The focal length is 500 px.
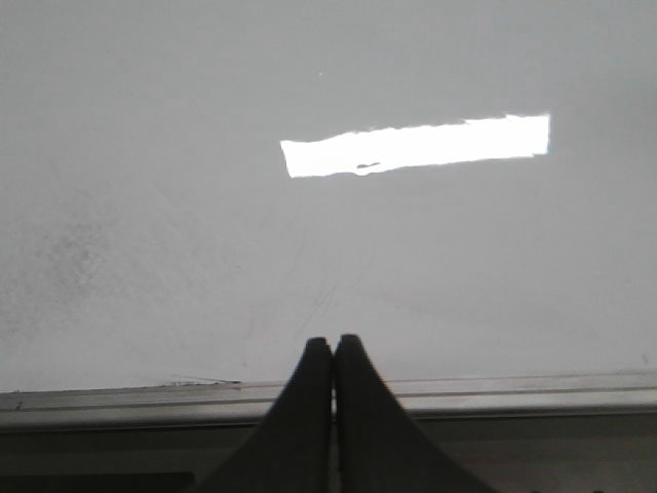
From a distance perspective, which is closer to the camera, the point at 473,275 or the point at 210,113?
the point at 473,275

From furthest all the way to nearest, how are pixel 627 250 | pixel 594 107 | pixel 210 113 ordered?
pixel 210 113, pixel 594 107, pixel 627 250

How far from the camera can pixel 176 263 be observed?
1.034 feet

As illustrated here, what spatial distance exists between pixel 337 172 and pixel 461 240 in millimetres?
88

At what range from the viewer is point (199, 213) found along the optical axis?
0.324 meters

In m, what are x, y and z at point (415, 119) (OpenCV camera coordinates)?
(0.053, -0.074, 0.321)

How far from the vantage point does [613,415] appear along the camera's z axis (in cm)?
25.4

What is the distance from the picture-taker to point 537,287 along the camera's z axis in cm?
27.7

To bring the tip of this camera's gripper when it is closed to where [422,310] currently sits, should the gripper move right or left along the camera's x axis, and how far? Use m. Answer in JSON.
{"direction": "right", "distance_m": 0.050}

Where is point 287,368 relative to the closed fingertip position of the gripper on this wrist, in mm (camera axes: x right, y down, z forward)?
(-26, 43, 167)

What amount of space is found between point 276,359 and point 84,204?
0.557 feet

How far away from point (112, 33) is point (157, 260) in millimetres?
186

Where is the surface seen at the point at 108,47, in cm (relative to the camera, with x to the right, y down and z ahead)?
(-16.7, -13.9, 37.6)

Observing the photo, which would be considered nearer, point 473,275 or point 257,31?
point 473,275

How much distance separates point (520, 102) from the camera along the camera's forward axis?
1.029 feet

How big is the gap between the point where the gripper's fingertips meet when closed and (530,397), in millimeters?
179

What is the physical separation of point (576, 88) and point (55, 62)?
0.365 m

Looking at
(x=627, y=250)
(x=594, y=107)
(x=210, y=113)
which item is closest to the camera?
(x=627, y=250)

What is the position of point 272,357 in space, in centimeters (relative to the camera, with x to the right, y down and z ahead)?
(-3.4, 7.0, 28.8)

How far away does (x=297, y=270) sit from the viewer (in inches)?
11.88

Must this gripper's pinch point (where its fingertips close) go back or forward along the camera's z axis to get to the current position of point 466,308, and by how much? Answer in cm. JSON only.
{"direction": "forward", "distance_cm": 16.2}

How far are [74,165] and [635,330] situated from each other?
14.13 inches

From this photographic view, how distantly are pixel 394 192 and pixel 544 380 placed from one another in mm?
132

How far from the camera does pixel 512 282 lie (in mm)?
280

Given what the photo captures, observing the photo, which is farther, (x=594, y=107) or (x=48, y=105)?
(x=48, y=105)

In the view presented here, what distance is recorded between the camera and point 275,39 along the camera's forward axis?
1.170ft

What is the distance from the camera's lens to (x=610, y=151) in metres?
0.295
